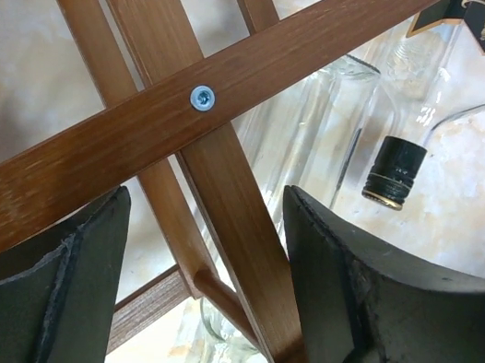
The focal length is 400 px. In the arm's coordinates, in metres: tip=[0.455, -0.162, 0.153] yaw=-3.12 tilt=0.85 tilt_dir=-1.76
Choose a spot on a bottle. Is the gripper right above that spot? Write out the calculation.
Bottle: at (455, 45)
Spot straight below the gripper: (204, 193)
Offset right in the picture ~ 0.179 m
Offset up in the picture ~ 0.077 m
Picture right, in the arm's axes = (cos(yaw), sin(yaw)) = (cos(-3.12), sin(-3.12)) = (-1.000, -0.022)
Picture up, in the arm's axes = (-sin(yaw), cos(yaw)) = (0.022, -1.000)
Move = offset right * picture right + offset up * picture up = 0.179 * (-1.000, -0.022) + 0.077 * (0.022, -1.000) = (-0.177, -0.081) m
Target = tip + move = (0.455, -0.162) + (-0.177, -0.081) = (0.278, -0.243) m
Length of the move = sqrt((-0.177)**2 + (-0.081)**2) = 0.195 m
Lined up (within 0.02 m)? 0.195 >= 0.02, so no
